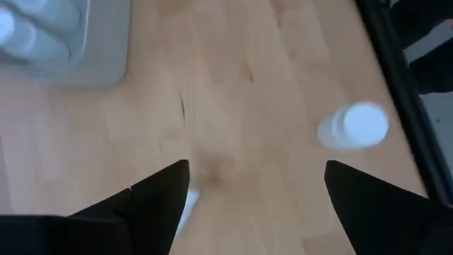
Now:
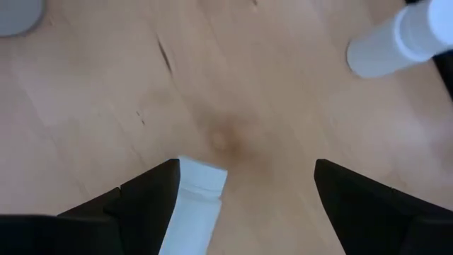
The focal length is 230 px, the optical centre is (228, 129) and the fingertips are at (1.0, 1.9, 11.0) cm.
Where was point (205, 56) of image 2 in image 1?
[209, 112]
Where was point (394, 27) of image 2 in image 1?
[333, 121]
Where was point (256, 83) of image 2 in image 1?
[240, 137]
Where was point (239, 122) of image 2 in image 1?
[223, 161]
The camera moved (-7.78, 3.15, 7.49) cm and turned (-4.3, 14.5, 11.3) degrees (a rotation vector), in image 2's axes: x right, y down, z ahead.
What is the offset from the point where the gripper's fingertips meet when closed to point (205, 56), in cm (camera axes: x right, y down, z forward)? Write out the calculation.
Same point in image 1: (209, 112)
Lens distortion: small
Corrected for the turn = (209, 112) rotated by (4.3, -14.5, -11.3) degrees = (143, 103)
Shift in x = 143 − 205 = -62 px
Pixels from centre = 143 − 228 = -85 px
Depth = (focal length × move right − pixels from centre × move ahead) ÷ shift = (230 × (-7.78) − (-85) × 7.49) ÷ (-62) = (-1789.4 − (-636.65)) ÷ (-62) = -1152.75 ÷ (-62) = 18.6 cm
Right of the camera = (x − centre x) × depth ÷ focal length = (205 − 228) × 18.6 ÷ 230 = -1.9 cm
Down from the camera = (y − centre y) × depth ÷ focal length = (56 − 129) × 18.6 ÷ 230 = -5.9 cm
From the fingertips = (right, down, depth) − fingertips = (-1.9, -5.9, 18.6) − (1.0, 1.9, 11.0) = (-2.9, -7.8, 7.6) cm
Is that point where the fingertips would close? no
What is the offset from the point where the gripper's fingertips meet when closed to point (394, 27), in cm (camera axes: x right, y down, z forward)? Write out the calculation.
Same point in image 1: (333, 121)
Lens distortion: small
Corrected for the turn = (333, 121) rotated by (4.3, -14.5, -11.3) degrees = (265, 91)
Shift in x = 265 − 394 = -129 px
Pixels from centre = 265 − 228 = 37 px
Depth = (focal length × move right − pixels from centre × move ahead) ÷ shift = (230 × (-7.78) − 37 × 7.49) ÷ (-129) = (-1789.4 − 277.13) ÷ (-129) = -2066.53 ÷ (-129) = 16.0 cm
Right of the camera ≈ 11.7 cm
Down from the camera ≈ -7.2 cm
From the fingertips = (right, down, depth) − fingertips = (11.7, -7.2, 16.0) − (1.0, 1.9, 11.0) = (10.7, -9.1, 5.0) cm
Is that point where the fingertips would close? no
